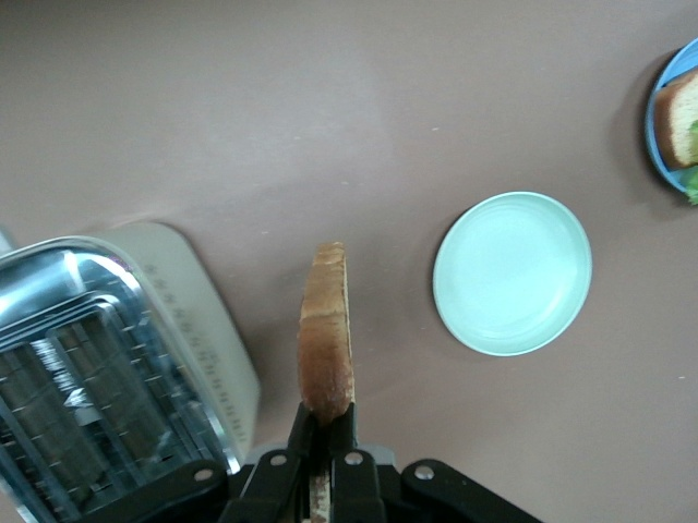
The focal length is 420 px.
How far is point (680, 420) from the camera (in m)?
0.600
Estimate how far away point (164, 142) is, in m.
0.444
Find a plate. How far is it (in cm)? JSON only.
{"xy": [513, 267], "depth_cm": 51.8}
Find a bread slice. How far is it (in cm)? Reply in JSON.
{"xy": [677, 98], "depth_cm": 46.9}
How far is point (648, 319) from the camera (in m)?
0.564
